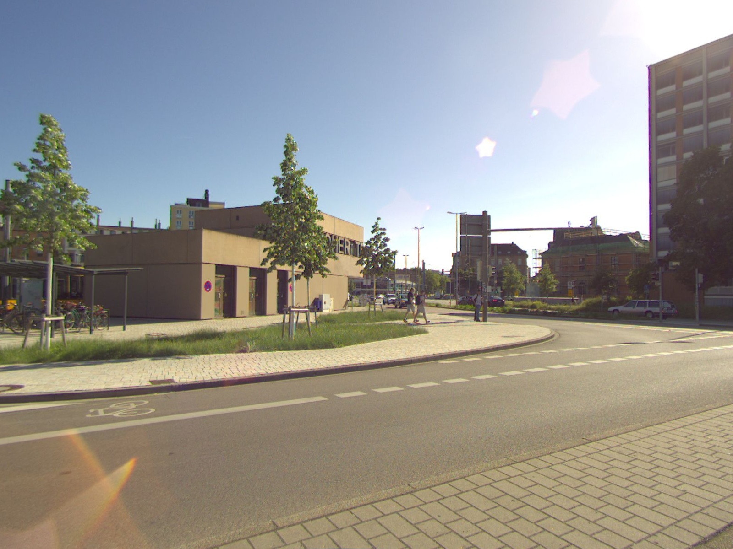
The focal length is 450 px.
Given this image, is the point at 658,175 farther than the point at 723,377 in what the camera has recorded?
Yes

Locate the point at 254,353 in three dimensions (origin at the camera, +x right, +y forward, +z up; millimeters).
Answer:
(-2569, 10167, -1746)

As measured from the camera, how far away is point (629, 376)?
25.4ft

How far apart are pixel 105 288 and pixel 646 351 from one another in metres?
26.0

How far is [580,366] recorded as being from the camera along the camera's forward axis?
8.86 meters

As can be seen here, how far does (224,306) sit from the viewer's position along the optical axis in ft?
81.3

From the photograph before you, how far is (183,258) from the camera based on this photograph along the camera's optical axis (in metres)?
23.2

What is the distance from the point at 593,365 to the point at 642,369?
2.77 ft

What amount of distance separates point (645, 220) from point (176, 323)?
78788 millimetres

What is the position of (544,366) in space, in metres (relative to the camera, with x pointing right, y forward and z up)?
(3.39, 8.81, -1.70)

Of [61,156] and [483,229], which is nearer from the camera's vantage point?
[61,156]

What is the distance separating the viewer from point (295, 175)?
1351 centimetres

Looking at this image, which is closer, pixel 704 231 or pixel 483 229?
pixel 483 229

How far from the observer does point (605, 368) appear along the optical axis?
28.0 feet

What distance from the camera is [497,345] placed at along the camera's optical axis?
1254 cm

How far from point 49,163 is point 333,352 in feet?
27.9

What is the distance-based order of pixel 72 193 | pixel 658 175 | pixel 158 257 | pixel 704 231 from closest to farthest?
pixel 72 193, pixel 158 257, pixel 704 231, pixel 658 175

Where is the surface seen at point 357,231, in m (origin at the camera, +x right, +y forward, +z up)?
(-0.88, 42.37, 3.88)

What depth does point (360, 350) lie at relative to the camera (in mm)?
10536

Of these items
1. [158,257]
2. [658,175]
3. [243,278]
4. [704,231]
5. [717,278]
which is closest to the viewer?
[158,257]

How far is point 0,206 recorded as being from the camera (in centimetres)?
1081

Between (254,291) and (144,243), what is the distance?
6.75m

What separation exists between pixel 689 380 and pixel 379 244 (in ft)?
64.7
